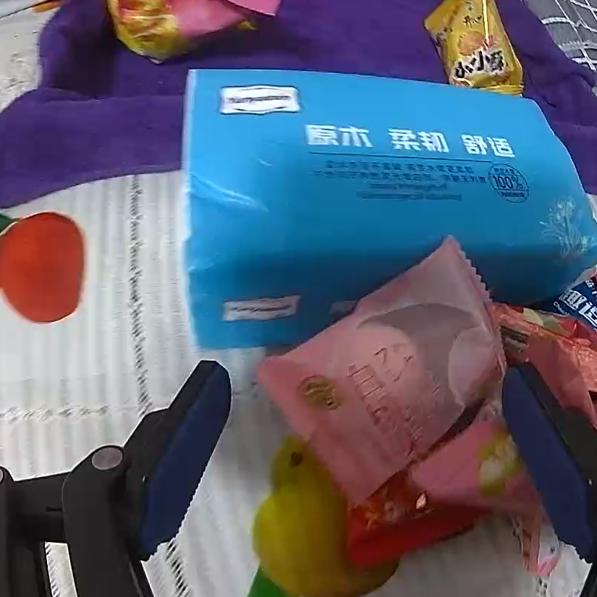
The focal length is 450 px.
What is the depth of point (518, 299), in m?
0.167
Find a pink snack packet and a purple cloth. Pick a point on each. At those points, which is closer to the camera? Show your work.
Pink snack packet: pixel (371, 391), depth ≈ 11.5 cm
Purple cloth: pixel (106, 110), depth ≈ 15.3 cm
Depths: 11.5 < 15.3
Closer to the camera: pink snack packet
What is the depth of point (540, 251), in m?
0.145
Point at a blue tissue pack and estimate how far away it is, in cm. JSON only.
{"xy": [323, 182], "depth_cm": 12.9}
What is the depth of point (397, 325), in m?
0.120
